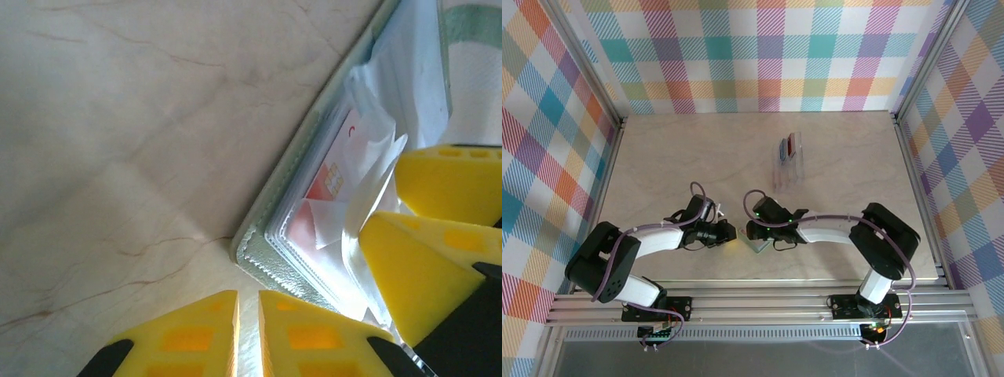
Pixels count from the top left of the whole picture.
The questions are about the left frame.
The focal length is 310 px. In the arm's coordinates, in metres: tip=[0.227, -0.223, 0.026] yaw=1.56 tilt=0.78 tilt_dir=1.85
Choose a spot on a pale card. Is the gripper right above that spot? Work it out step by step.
Pale card: pixel (329, 181)
Where the gripper would land: (224, 290)
Offset right in the image ≈ 0.040 m
Offset up in the image ≈ 0.032 m
Image right, in the arm's axes = (cos(yaw), sin(yaw)) = (cos(1.56), sin(1.56)) = (0.011, 1.000)
Image up, in the arm's axes = (-sin(yaw), cos(yaw)) = (-1.000, 0.011)
Move = offset right × image right + offset up × image up = 0.040 × (0.011, 1.000) + 0.032 × (-1.000, 0.011) = (-0.032, 0.040) m
New position = tip + move = (0.227, -0.223) + (-0.032, 0.040) = (0.195, -0.183) m
Length of the move = √((-0.032)² + 0.040²) = 0.051 m
Lined up (within 0.02 m)? 0.051 ≥ 0.02, so no
